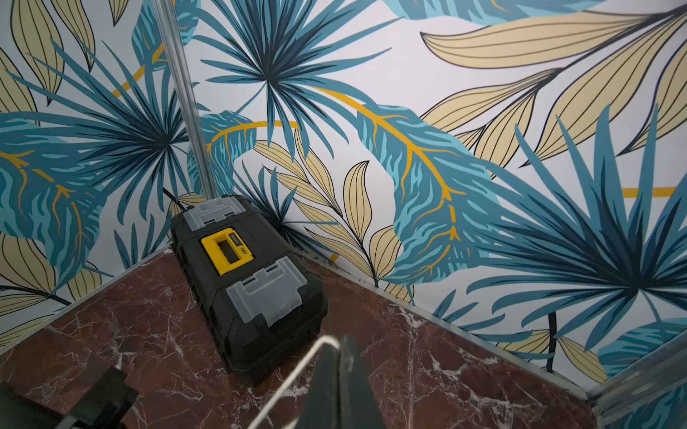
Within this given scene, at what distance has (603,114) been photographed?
1.149 feet

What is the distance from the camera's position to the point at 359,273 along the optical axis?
0.737 m

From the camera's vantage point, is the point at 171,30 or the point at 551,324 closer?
the point at 551,324

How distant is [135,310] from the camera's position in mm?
591

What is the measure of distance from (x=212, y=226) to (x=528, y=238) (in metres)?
0.680

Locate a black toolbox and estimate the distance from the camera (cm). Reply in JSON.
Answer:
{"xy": [242, 283], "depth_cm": 45.8}

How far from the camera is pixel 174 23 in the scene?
61.9 centimetres

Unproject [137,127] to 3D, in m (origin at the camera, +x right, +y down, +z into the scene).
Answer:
(-0.534, -0.208, 0.642)

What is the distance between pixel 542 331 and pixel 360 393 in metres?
0.694

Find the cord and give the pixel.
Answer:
(290, 379)

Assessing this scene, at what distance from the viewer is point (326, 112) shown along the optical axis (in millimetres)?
551

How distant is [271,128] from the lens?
0.644 m

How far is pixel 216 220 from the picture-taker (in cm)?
59.2

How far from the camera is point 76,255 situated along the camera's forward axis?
615 millimetres

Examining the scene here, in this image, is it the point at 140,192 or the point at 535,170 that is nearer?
the point at 535,170

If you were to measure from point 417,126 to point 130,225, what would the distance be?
0.821 metres

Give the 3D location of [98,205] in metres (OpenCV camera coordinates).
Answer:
(-0.618, -0.012, 0.622)

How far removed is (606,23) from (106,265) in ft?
3.726

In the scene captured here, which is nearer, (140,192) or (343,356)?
(343,356)
